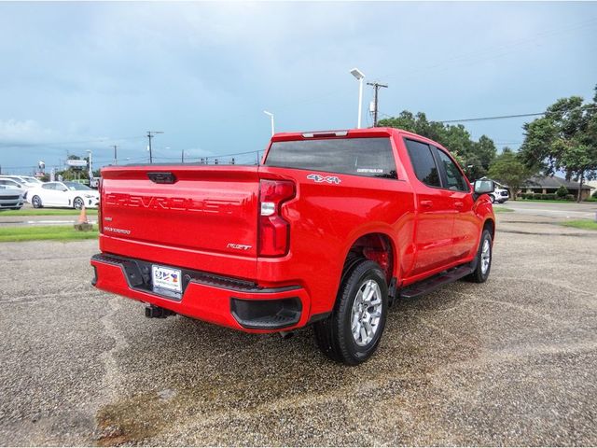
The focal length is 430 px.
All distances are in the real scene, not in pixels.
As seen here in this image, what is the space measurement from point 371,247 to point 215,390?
67.1 inches

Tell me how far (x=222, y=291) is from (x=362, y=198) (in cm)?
122

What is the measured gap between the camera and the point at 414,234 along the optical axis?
3.91 metres

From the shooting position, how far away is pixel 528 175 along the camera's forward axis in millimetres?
58188

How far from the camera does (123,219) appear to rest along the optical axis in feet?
10.9

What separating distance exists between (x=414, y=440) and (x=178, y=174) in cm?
216

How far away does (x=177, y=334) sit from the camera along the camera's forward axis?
12.6ft

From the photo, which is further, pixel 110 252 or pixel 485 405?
pixel 110 252

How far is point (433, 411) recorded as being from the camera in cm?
264

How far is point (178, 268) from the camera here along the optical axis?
293cm

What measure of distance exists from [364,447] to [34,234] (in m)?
10.0

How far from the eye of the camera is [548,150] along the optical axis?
4550 cm

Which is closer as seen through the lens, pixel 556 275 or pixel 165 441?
pixel 165 441

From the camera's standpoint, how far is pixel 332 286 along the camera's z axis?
288 centimetres

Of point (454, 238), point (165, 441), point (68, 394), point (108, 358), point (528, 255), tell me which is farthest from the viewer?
point (528, 255)

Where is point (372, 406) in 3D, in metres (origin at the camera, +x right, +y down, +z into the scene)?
(0.46, 1.14, 2.69)

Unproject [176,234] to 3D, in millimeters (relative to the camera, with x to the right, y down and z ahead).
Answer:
(-832, 73, 2930)

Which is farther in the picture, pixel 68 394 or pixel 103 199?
pixel 103 199

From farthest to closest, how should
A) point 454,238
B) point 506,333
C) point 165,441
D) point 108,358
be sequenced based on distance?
point 454,238
point 506,333
point 108,358
point 165,441

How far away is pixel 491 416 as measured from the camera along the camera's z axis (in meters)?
2.59

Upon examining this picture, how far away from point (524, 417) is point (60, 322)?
3.98 meters

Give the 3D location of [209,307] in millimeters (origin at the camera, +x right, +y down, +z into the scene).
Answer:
(-557, 522, 2680)

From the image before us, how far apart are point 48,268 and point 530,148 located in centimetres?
5050
